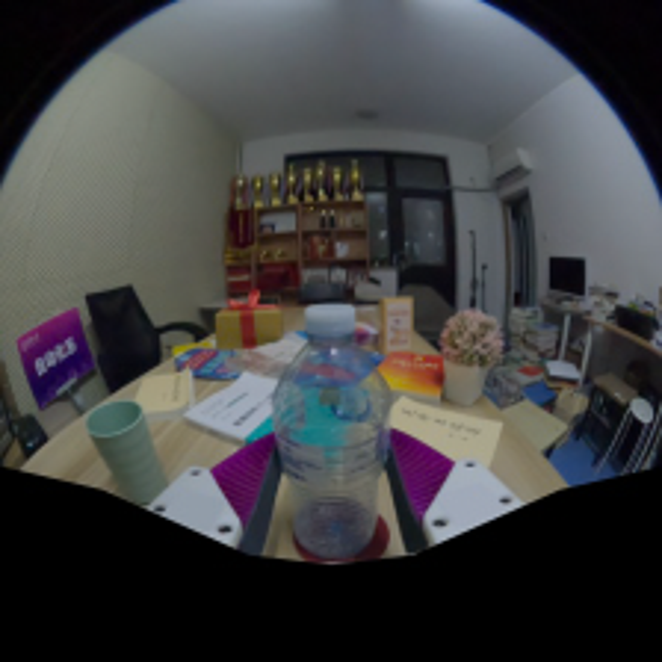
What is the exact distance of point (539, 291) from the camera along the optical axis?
91.03 inches

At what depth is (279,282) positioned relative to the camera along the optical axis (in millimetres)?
3183

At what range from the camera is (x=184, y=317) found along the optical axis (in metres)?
2.297

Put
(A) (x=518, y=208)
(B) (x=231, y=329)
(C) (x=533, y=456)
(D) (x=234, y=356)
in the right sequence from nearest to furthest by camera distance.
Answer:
(C) (x=533, y=456), (D) (x=234, y=356), (B) (x=231, y=329), (A) (x=518, y=208)

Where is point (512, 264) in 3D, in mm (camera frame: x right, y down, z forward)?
(2754, -995, 3140)

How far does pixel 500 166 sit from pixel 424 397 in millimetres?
3745

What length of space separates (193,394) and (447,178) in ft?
12.954

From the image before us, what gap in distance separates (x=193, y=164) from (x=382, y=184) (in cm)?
243.7

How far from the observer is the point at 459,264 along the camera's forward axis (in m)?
3.298

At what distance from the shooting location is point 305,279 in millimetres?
3235

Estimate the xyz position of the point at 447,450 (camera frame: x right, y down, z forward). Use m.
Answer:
(0.153, 0.161, 0.291)

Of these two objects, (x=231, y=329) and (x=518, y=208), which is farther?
(x=518, y=208)

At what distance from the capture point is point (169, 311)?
81.01 inches

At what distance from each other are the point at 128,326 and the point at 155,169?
1.431 metres

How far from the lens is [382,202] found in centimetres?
315.6

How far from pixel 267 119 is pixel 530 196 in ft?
11.476

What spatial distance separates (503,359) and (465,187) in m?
2.603

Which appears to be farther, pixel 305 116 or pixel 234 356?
pixel 305 116

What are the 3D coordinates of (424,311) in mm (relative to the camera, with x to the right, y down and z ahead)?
(992, -193, 2682)

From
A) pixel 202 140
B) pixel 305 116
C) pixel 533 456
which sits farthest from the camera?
pixel 305 116

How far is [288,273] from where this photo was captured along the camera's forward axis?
316.4 centimetres

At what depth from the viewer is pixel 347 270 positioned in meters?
3.209

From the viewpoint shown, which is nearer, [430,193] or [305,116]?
[305,116]
